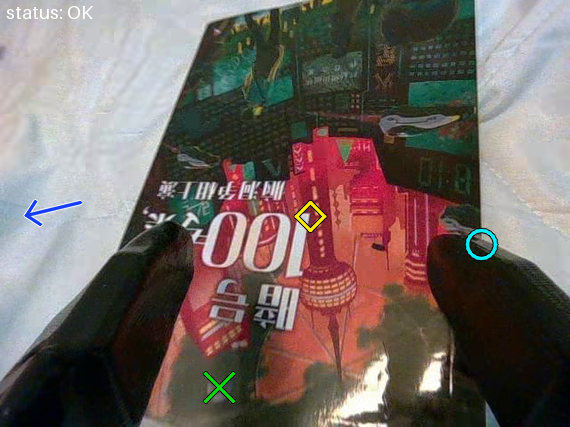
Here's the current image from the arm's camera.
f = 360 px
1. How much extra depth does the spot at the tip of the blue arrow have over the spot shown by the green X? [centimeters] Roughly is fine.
about 9 centimeters
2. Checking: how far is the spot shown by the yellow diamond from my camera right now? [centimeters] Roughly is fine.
about 13 centimeters
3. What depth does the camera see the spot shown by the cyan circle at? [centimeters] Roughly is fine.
about 9 centimeters
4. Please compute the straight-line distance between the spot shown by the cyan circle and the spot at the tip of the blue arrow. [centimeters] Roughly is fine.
about 23 centimeters
